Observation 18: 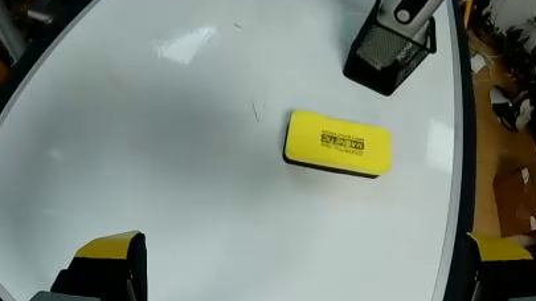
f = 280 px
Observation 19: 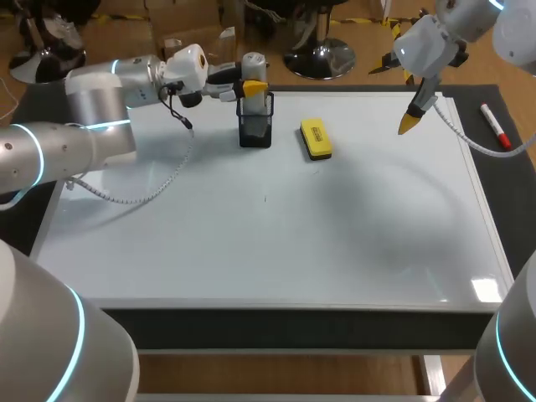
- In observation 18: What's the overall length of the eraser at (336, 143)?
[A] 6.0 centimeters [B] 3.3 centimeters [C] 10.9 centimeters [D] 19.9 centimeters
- [C]
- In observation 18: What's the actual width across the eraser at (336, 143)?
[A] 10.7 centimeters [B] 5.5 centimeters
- [B]
